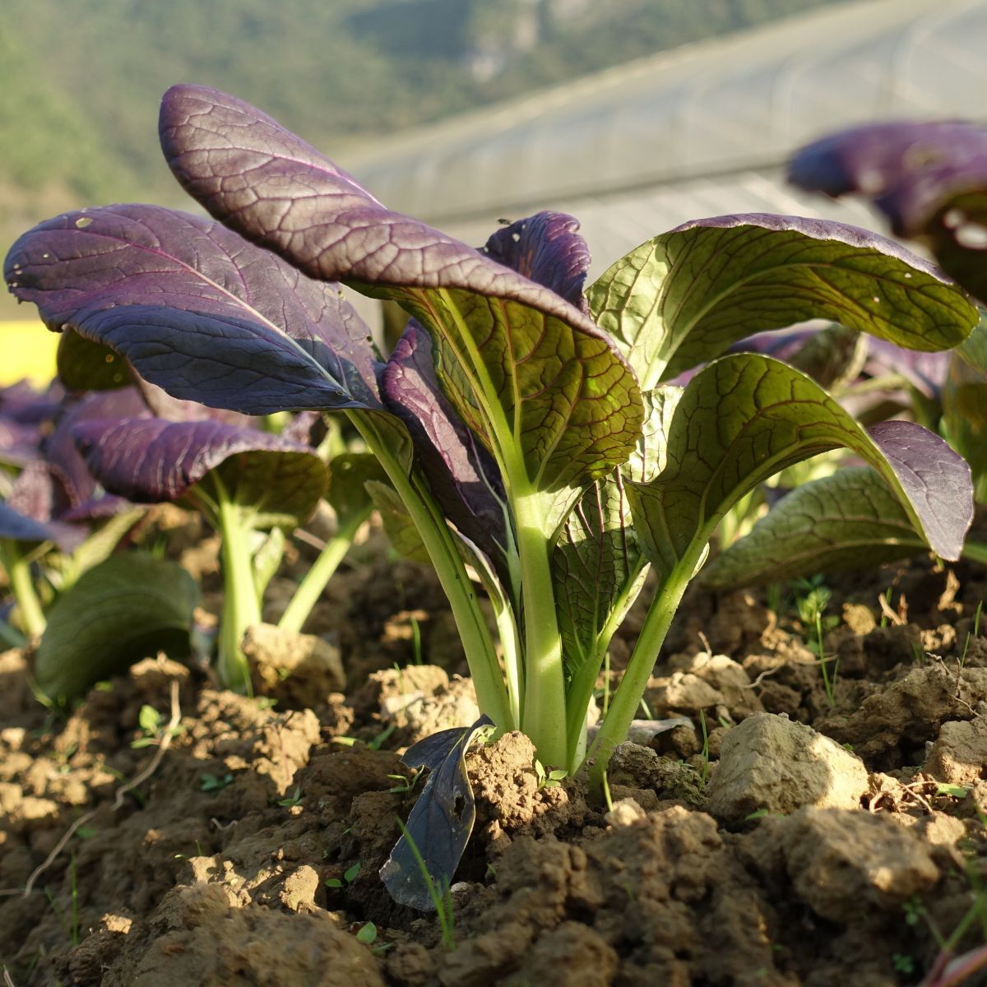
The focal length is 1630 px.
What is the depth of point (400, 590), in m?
0.52
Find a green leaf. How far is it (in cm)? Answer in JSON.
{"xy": [768, 289], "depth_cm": 35.4}
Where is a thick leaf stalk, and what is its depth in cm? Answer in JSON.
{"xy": [236, 595], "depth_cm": 48.5}
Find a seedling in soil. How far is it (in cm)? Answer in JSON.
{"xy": [509, 383], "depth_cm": 32.9}
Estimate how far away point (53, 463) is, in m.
0.59
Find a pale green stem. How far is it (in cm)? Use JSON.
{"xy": [448, 579], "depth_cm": 36.1}
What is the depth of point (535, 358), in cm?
32.2
